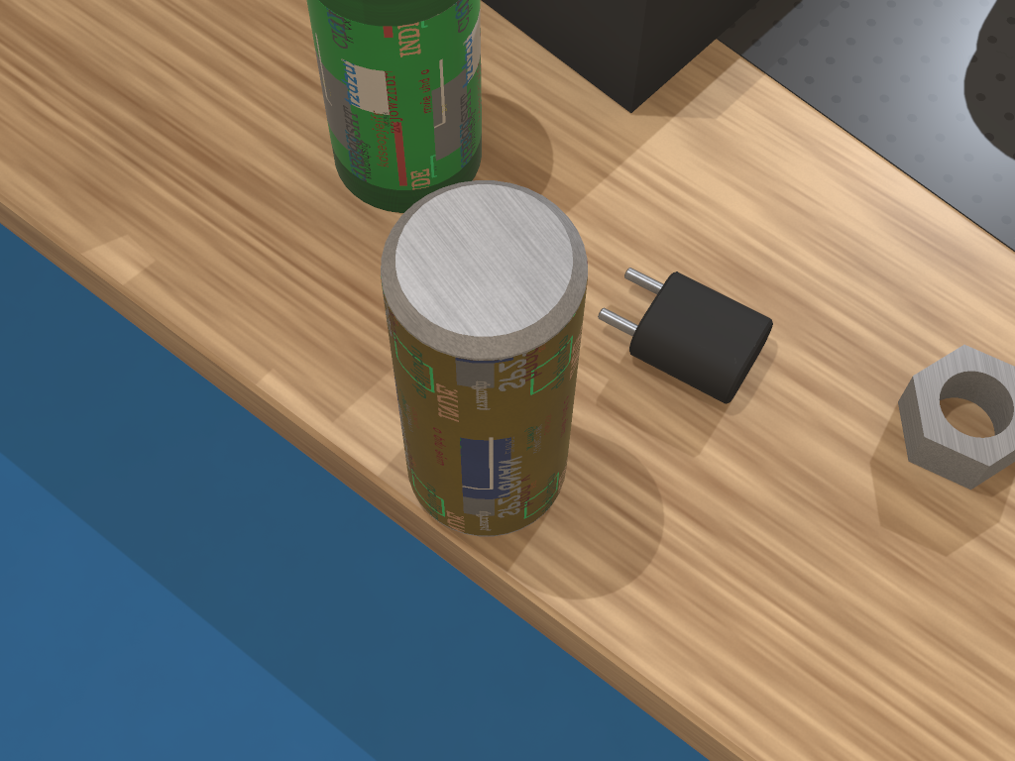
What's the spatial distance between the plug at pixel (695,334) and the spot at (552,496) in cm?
7 centimetres
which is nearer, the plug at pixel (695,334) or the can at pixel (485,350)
The can
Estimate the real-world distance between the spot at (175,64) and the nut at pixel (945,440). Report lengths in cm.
32 centimetres
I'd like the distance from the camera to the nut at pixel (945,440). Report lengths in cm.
47 centimetres
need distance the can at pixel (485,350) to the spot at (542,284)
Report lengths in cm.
2 centimetres
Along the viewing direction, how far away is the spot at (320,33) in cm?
46 centimetres
